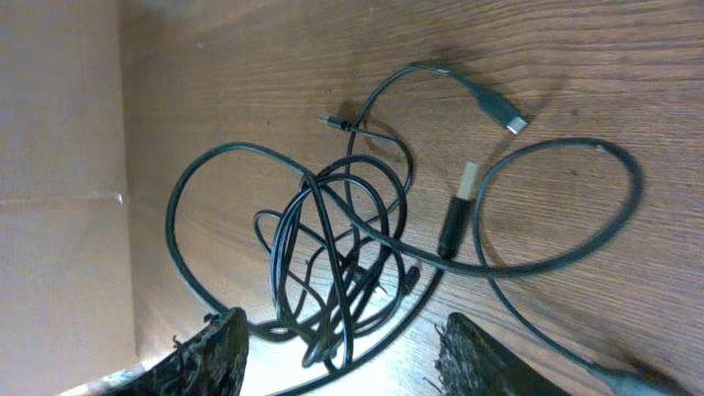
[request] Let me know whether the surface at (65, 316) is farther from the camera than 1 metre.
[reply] no
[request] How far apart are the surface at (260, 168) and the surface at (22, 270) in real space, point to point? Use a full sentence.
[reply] Going straight from the surface at (260, 168) to the surface at (22, 270) covers 0.608 metres.
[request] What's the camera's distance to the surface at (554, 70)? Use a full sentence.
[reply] From where the picture was taken, the surface at (554, 70) is about 0.192 metres away.
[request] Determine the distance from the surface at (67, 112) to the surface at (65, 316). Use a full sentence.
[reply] The surface at (65, 316) lies at a distance from the surface at (67, 112) of about 0.412 metres.
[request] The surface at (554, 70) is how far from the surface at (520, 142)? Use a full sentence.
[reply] As the crow flies, the surface at (520, 142) to the surface at (554, 70) is 0.041 metres.
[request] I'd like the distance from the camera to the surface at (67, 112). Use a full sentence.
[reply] From the lens, the surface at (67, 112) is about 0.686 metres away.
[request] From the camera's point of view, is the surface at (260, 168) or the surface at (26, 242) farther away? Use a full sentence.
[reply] Between the surface at (26, 242) and the surface at (260, 168), the one lying at greater depth is the surface at (26, 242).
